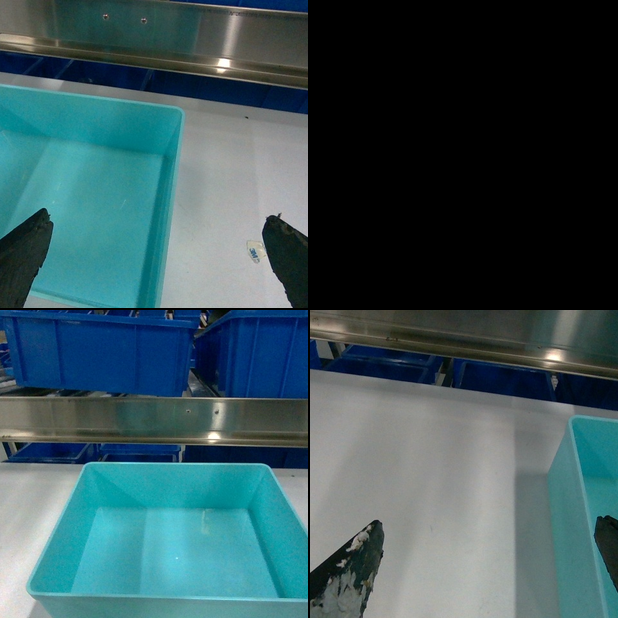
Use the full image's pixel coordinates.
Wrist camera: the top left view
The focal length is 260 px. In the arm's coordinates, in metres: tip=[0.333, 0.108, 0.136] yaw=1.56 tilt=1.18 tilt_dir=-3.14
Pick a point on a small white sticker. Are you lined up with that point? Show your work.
Small white sticker: pixel (253, 252)
Going straight down, the gripper lands at: (150, 290)
Offset right in the image ≈ 0.130 m
Offset up in the image ≈ 0.059 m
Image right, in the arm's axes = (cos(yaw), sin(yaw)) = (cos(1.56), sin(1.56)) = (0.011, 1.000)
Image up, in the arm's axes = (-sin(yaw), cos(yaw)) = (-1.000, 0.011)
Move = offset right × image right + offset up × image up = 0.130 × (0.011, 1.000) + 0.059 × (-1.000, 0.011) = (-0.058, 0.131) m
New position = tip + move = (0.333, 0.108) + (-0.058, 0.131) = (0.275, 0.239) m
Length of the move = √((-0.058)² + 0.131²) = 0.143 m
Lined up (within 0.02 m)? 0.143 ≥ 0.02, so no
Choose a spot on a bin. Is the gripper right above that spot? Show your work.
Bin: pixel (53, 193)
Going straight down, the gripper lands at: (150, 290)
Offset right in the image ≈ -0.137 m
Offset up in the image ≈ 0.141 m
Image right, in the arm's axes = (cos(yaw), sin(yaw)) = (cos(1.56), sin(1.56)) = (0.011, 1.000)
Image up, in the arm's axes = (-sin(yaw), cos(yaw)) = (-1.000, 0.011)
Move = offset right × image right + offset up × image up = -0.137 × (0.011, 1.000) + 0.141 × (-1.000, 0.011) = (-0.143, -0.135) m
New position = tip + move = (0.333, 0.108) + (-0.143, -0.135) = (0.190, -0.027) m
Length of the move = √((-0.143)² + (-0.135)²) = 0.197 m
Lined up (within 0.02 m)? 0.197 ≥ 0.02, so no
